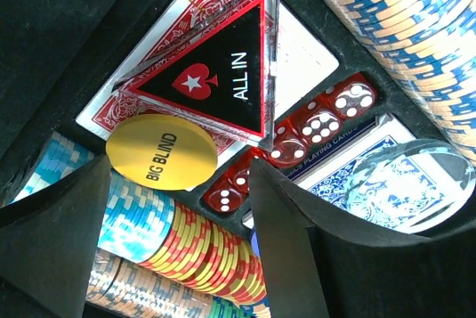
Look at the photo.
1. How far is the red dice located at (352, 96) from me, looking through this camera? Tell me briefly.
The range from the camera to the red dice located at (352, 96) is 14.3 cm.
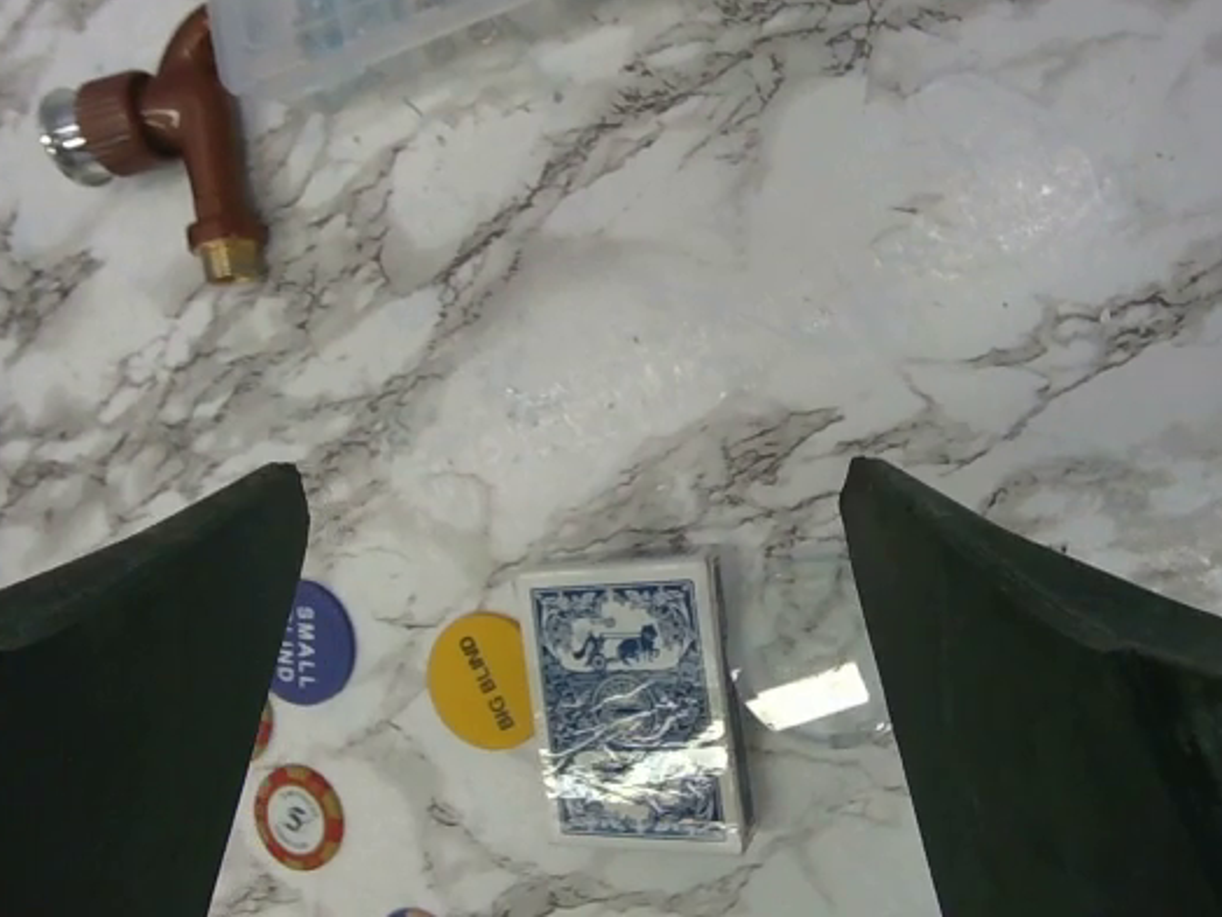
2. How far is the blue round button located at (315, 659) from me, looking through this camera? Tell me briefly.
The range from the camera to the blue round button located at (315, 659) is 34.5 cm.
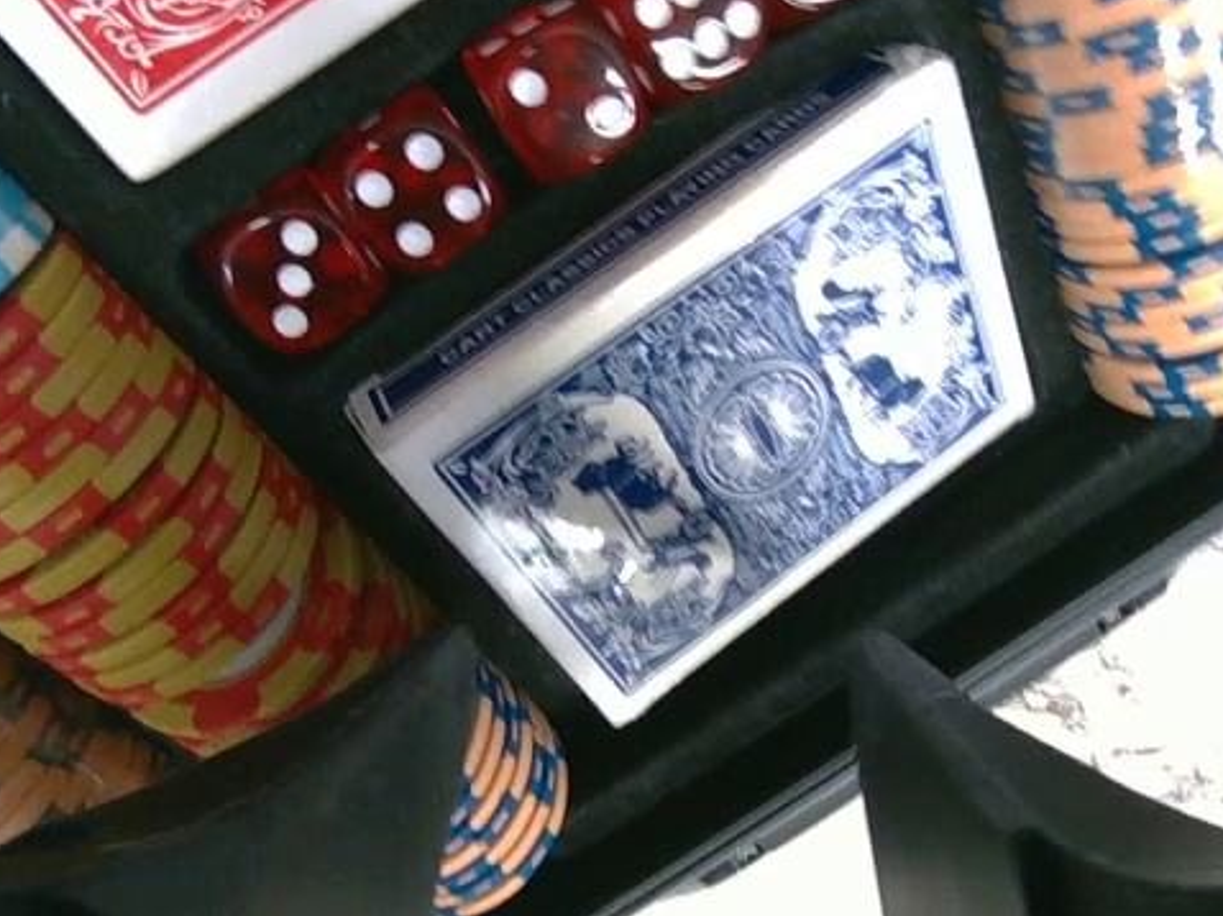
3. How far is the blue card deck from me, looking through this camera? Tell me briefly.
The range from the camera to the blue card deck is 13.9 cm.
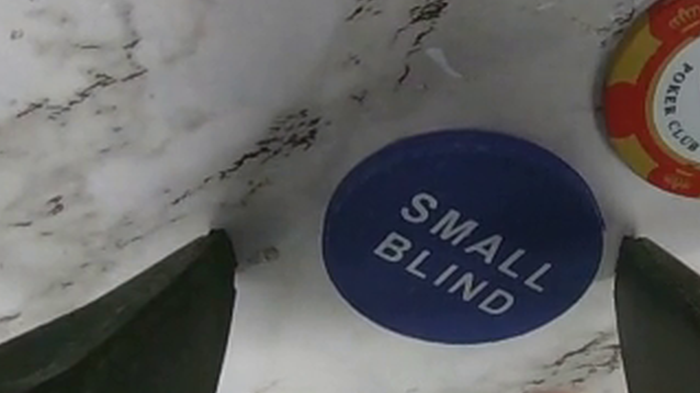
4. How far is the blue SMALL BLIND chip from me, looking through this camera? Tell me briefly.
The range from the camera to the blue SMALL BLIND chip is 14.5 cm.
